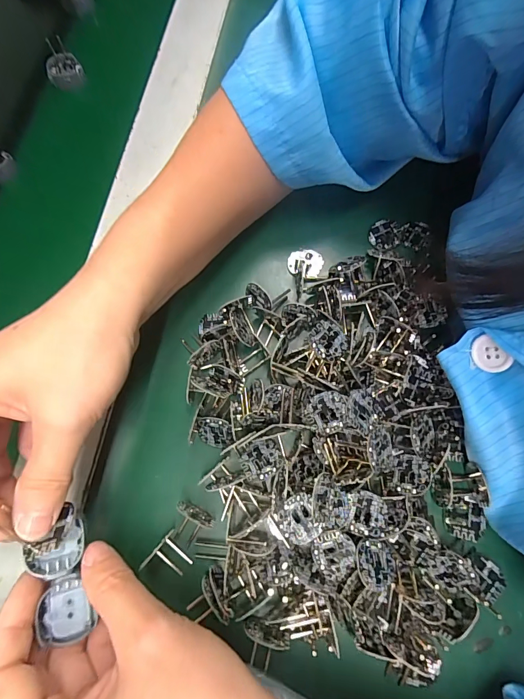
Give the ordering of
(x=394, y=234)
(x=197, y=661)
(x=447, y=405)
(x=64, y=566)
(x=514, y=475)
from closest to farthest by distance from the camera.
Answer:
(x=197, y=661)
(x=64, y=566)
(x=514, y=475)
(x=447, y=405)
(x=394, y=234)

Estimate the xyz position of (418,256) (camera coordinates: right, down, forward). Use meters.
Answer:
(0.110, -0.065, 0.255)

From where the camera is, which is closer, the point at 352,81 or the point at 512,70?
the point at 512,70

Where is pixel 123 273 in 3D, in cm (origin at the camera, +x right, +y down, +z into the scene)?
(-6.4, -3.5, 16.8)

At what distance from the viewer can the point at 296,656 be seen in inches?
7.60

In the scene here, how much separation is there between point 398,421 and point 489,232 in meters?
0.114

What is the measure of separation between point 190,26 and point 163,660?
46.1cm

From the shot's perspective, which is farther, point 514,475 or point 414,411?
point 414,411

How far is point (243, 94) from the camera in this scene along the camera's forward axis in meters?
0.200

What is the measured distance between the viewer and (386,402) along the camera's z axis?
22.4 centimetres

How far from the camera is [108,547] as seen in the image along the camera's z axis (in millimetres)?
174

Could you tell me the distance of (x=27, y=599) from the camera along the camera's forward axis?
15.4 centimetres

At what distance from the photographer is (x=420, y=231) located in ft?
0.838

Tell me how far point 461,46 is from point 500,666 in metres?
0.300

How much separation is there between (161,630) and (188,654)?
13mm

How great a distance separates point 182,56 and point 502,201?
29.9cm

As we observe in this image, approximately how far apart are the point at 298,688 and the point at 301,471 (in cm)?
10.4

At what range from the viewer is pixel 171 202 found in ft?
0.613

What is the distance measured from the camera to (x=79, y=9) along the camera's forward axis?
35.0 cm

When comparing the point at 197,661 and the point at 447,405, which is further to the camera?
the point at 447,405

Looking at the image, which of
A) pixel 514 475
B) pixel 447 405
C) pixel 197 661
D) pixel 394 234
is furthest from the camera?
pixel 394 234

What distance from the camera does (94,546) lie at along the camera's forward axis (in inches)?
6.79

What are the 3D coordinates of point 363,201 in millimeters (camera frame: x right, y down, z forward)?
(74, -108, 264)
